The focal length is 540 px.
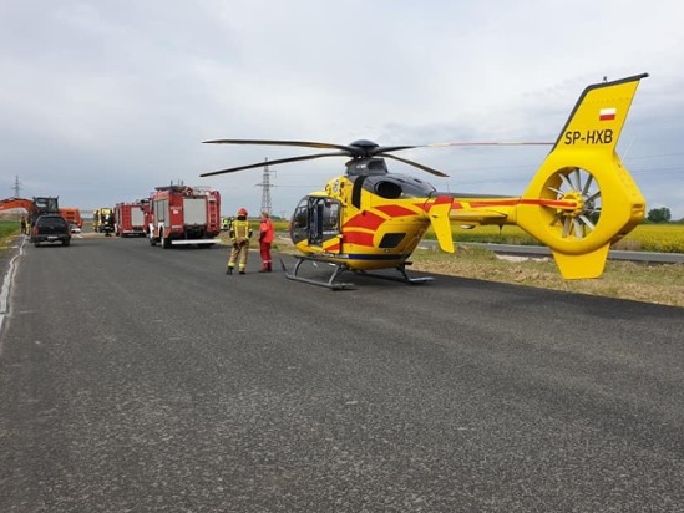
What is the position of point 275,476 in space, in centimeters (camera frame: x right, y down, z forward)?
(-42, 139, 346)

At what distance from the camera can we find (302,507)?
10.1 feet

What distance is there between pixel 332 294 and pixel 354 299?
831 mm

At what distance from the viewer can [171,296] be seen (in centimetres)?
1097

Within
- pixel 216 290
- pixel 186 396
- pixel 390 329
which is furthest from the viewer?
pixel 216 290

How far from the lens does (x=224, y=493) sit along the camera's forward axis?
127 inches

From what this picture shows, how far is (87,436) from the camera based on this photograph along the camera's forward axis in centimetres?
408

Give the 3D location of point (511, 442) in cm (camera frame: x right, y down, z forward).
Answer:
(120, 132, 393)

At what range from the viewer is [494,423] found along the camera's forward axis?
4277mm

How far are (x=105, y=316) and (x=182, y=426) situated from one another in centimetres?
534

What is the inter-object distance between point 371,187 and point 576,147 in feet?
15.1

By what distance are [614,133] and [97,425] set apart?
7618 millimetres

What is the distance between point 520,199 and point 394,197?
3.14 meters

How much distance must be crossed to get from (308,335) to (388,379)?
7.23ft

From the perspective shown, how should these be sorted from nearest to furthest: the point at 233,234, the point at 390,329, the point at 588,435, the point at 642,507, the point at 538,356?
1. the point at 642,507
2. the point at 588,435
3. the point at 538,356
4. the point at 390,329
5. the point at 233,234

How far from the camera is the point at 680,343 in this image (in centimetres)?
684

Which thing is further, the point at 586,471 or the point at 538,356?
the point at 538,356

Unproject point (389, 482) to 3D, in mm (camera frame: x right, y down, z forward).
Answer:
(286, 1377, 3354)

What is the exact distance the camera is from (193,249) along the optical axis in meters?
27.1

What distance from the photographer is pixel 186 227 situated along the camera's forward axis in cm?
2752

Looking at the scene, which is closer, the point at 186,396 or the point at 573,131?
the point at 186,396

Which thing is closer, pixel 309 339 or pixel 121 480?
pixel 121 480

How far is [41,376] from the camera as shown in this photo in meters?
5.59
